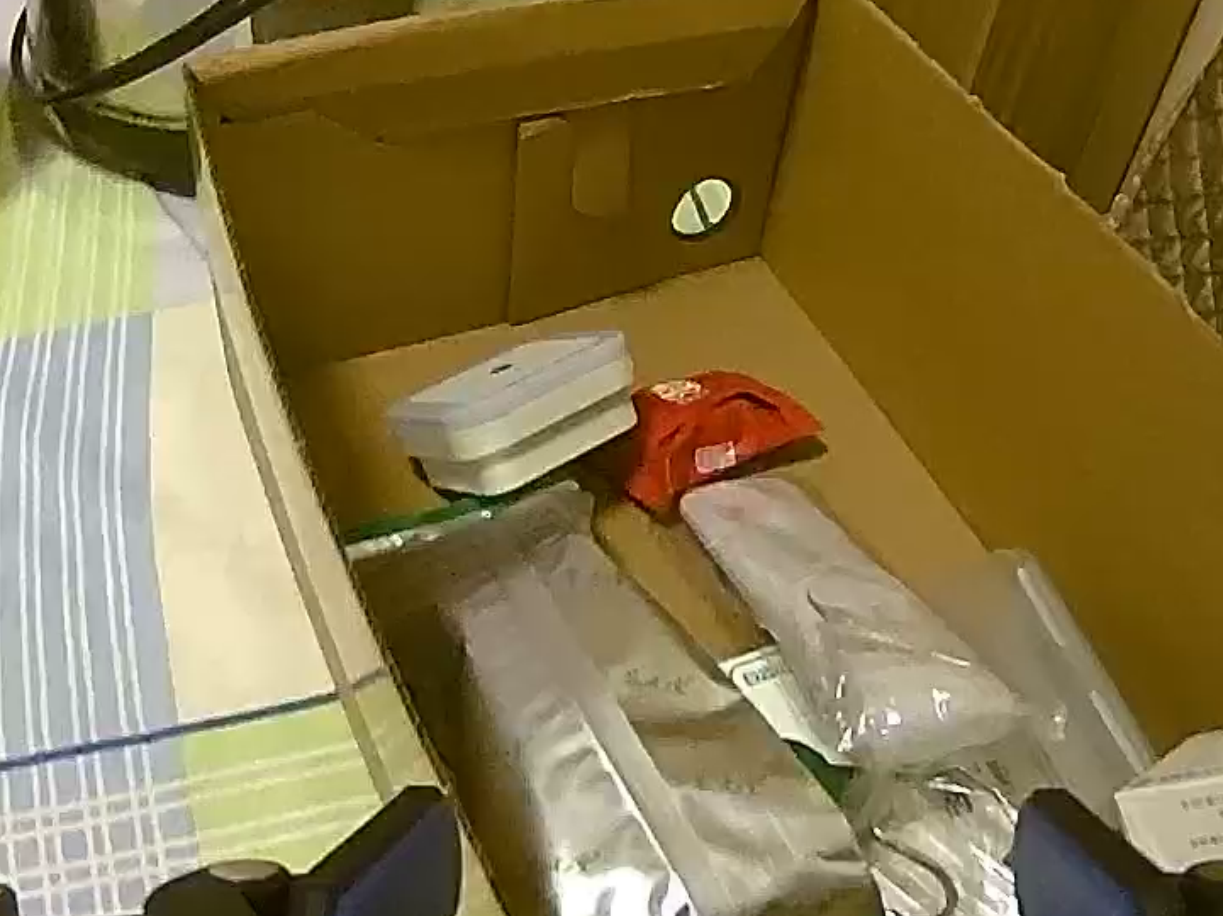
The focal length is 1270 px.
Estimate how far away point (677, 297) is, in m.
0.46
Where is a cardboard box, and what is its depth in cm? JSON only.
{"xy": [1074, 306], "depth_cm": 33.6}
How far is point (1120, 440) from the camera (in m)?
0.34
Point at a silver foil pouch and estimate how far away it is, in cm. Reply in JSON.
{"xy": [647, 760], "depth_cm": 25.9}
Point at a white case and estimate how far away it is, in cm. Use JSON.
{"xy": [523, 416], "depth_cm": 34.4}
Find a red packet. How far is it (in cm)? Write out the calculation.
Location: (716, 438)
Opposite edges: (688, 376), (729, 477)
Span in the image = √((729 - 688)² + (477 - 376)²) = 109 px
Real span ≈ 3.6 cm
Depth = focal length × real span / span in the image = 1270 × 3.6 / 109 = 41.9 cm
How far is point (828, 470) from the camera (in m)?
0.42
